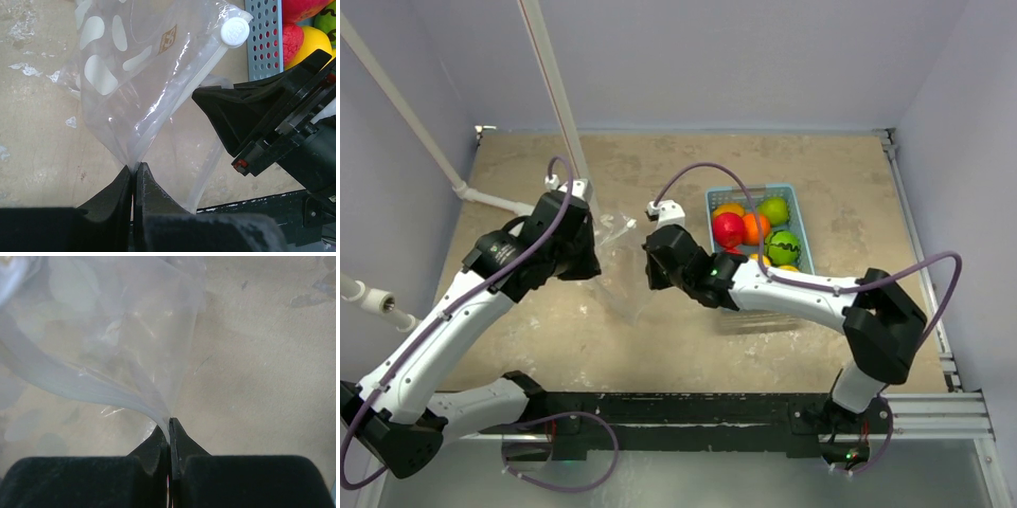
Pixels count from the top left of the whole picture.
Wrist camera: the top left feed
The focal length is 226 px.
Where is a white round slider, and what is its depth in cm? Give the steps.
Position in the image: (235, 31)
Edges: (223, 41), (247, 22)
Apparent size = sqrt((247 - 223)^2 + (41 - 22)^2) = 31 px
Actual size ≈ 1.6 cm
Depth = focal length * actual size / apparent size = 226 * 1.6 / 31 = 11.7 cm
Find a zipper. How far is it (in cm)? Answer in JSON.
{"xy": [196, 79], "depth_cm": 13.7}
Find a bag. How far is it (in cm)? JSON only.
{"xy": [201, 50], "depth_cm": 13.1}
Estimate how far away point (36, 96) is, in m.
0.321
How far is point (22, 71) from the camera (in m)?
0.312
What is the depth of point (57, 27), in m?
0.312
